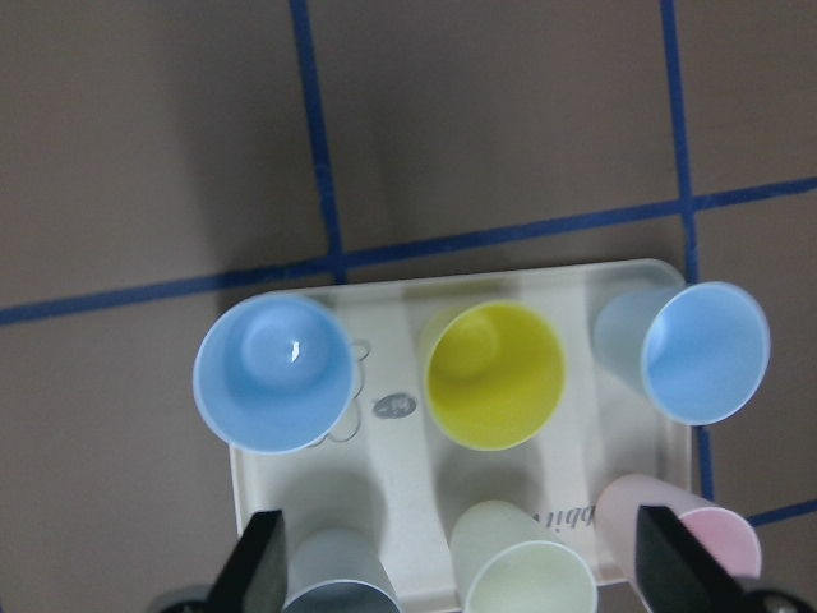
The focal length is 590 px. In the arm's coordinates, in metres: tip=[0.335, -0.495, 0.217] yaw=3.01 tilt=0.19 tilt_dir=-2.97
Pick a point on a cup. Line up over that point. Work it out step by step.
Cup: pixel (691, 345)
Going straight down, the gripper lands at: (373, 380)
Error right in the picture ≈ 0.195 m
Error up in the picture ≈ 0.019 m
Picture right, in the arm's axes = (cos(yaw), sin(yaw)) = (cos(3.01), sin(3.01)) = (-0.991, 0.131)
Picture up, in the arm's axes = (-sin(yaw), cos(yaw)) = (-0.131, -0.991)
Move = error right × picture right + error up × picture up = 0.195 × (-0.991, 0.131) + 0.019 × (-0.131, -0.991) = (-0.196, 0.007) m
New position = tip + move = (0.335, -0.495) + (-0.196, 0.007) = (0.139, -0.488) m
Length of the move = √((-0.196)² + 0.007²) = 0.196 m
Lined up before moving (within 0.02 m)? 0.196 ≥ 0.02, so no
